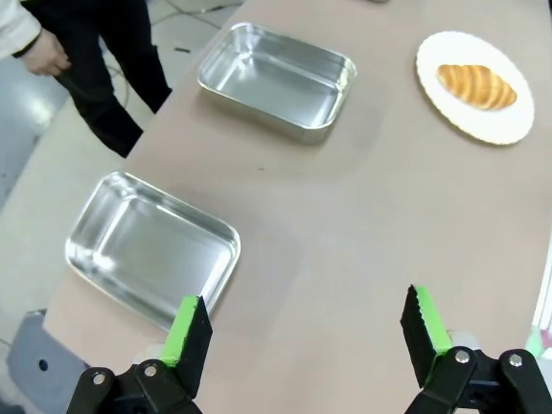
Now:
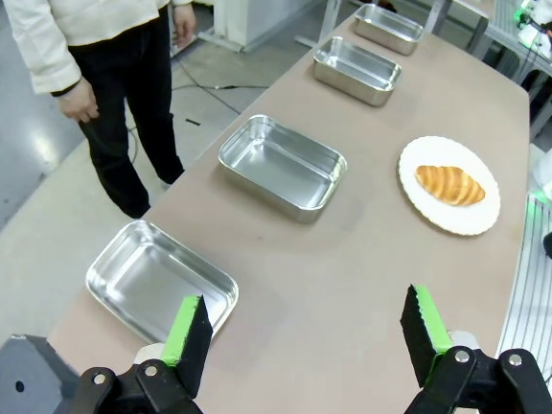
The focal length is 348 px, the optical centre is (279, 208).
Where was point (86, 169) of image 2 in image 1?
[79, 120]
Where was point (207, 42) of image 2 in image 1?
out of view
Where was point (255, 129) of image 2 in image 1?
[240, 41]
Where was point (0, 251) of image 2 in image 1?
[7, 225]
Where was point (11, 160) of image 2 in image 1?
[3, 131]
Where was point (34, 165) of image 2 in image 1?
[27, 129]
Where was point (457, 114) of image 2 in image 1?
[473, 7]
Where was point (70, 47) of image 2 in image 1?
[23, 2]
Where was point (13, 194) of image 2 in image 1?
[10, 164]
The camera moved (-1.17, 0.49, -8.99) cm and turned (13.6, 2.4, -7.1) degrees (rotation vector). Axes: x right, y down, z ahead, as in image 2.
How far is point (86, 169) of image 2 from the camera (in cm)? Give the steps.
Same point in image 1: (79, 120)
Lens distortion: too large to triangulate
Depth by eye ≈ 160.0 cm
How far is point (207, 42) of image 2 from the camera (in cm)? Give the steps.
Same point in image 1: out of view, so can't triangulate
Depth by eye ≈ 219.3 cm
